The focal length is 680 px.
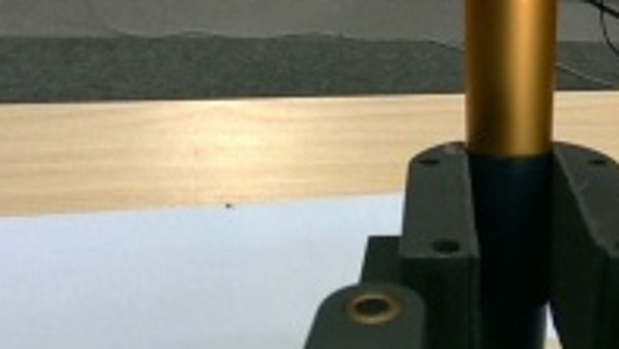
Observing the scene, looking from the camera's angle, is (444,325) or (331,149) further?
(331,149)

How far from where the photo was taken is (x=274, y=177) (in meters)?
0.352

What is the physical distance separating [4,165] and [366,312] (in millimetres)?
318

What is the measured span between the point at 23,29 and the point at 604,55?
1341 mm

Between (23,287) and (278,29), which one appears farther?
(278,29)

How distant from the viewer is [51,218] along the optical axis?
0.993 feet

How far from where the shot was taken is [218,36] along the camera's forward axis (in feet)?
5.334

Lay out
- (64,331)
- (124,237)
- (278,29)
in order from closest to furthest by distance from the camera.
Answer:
(64,331)
(124,237)
(278,29)

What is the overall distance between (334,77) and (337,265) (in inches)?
50.35

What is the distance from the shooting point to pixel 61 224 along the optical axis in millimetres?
300

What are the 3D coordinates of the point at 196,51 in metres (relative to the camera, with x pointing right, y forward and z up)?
(-0.239, 1.582, 0.272)

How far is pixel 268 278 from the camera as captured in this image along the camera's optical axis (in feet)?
0.919

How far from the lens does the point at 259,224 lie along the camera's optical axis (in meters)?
0.302

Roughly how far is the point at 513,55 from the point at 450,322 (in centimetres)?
3.5

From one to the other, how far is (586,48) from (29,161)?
156.2 cm

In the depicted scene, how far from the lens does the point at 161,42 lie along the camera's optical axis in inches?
62.98

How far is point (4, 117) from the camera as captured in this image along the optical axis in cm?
37.6

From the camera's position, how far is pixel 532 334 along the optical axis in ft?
0.304

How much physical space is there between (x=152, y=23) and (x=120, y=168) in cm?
136.1

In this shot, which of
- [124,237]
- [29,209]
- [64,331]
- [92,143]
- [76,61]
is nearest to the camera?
[64,331]

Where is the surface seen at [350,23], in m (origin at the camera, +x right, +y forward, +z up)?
(0.105, 1.698, 0.374)

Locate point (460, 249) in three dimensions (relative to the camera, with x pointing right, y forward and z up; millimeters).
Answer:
(16, 69, -8)

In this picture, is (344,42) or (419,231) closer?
(419,231)
